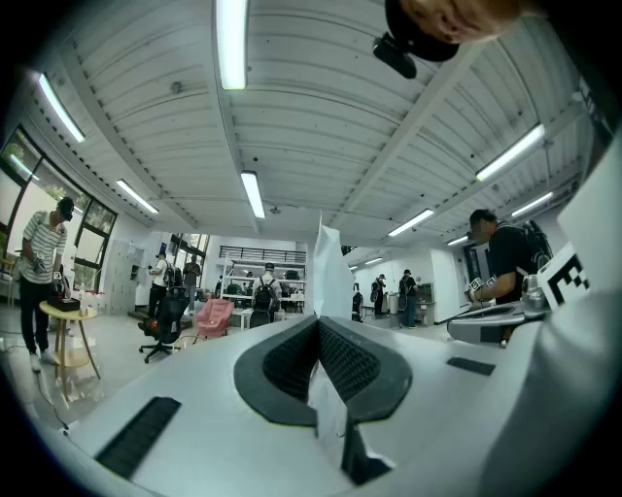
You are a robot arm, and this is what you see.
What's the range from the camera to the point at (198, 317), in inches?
Approximately 90.0 inches.
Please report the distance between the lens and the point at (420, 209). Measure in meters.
Around 2.816 meters.
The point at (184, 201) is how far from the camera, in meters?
It's about 2.587 meters away.
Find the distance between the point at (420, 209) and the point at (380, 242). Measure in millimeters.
It's about 2029 millimeters.
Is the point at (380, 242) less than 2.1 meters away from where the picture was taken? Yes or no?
no
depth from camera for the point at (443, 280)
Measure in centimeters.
I'd say 386.0 centimeters.
